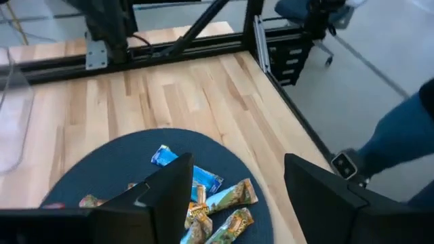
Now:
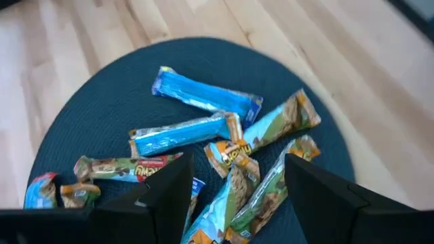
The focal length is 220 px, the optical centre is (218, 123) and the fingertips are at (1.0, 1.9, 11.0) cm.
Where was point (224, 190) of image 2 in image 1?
[186, 236]
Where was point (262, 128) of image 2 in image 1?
[218, 198]
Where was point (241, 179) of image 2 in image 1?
[199, 230]
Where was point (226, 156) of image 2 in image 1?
[192, 212]
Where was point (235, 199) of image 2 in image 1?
[192, 243]
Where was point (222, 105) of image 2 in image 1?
[197, 178]
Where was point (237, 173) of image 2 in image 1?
[197, 225]
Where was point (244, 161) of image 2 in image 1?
[203, 218]
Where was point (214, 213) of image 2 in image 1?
out of view
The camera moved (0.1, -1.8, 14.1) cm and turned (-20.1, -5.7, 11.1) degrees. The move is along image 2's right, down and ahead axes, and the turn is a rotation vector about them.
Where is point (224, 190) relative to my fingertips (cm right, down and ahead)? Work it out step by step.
Match in image 1: (186, 236)
Lens distortion: small
With the camera's turn undone = (186, 236) rotated by (20.1, 5.7, -11.1) degrees = (223, 152)
Shift in y = 152 - 190 = -38 px
Pixels from centre = 152 - 123 = 29 px
Depth = (focal length × move down - pixels from centre × move ahead) / shift = (220 × (-1.8) - 29 × 14.1) / (-38) = (-396 - 408.9) / (-38) = -804.9 / (-38) = 21.2 cm
Right of the camera = (x - centre x) × depth / focal length = (224 - 218) × 21.2 / 220 = 0.6 cm
Down from the camera = (y - centre y) × depth / focal length = (190 - 123) × 21.2 / 220 = 6.5 cm
From the fingertips = (right, down, depth) - fingertips = (0.6, 6.5, 21.2) - (1.0, 1.9, 11.0) = (-0.4, 4.6, 10.2) cm
Between the fingers? no
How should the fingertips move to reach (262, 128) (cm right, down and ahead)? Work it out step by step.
Match in image 1: (218, 198)
Lens distortion: small
With the camera's turn undone = (218, 198) rotated by (20.1, 5.7, -11.1) degrees = (246, 115)
Shift in x = 246 - 262 = -16 px
Pixels from centre = 246 - 218 = 28 px
Depth = (focal length × move right - pixels from centre × move ahead) / shift = (220 × 0.1 - 28 × 14.1) / (-16) = (22 - 394.8) / (-16) = -372.8 / (-16) = 23.3 cm
Right of the camera = (x - centre x) × depth / focal length = (262 - 218) × 23.3 / 220 = 4.7 cm
Down from the camera = (y - centre y) × depth / focal length = (128 - 123) × 23.3 / 220 = 0.5 cm
From the fingertips = (right, down, depth) - fingertips = (4.7, 0.5, 23.3) - (1.0, 1.9, 11.0) = (3.7, -1.4, 12.3) cm
Between the fingers? no
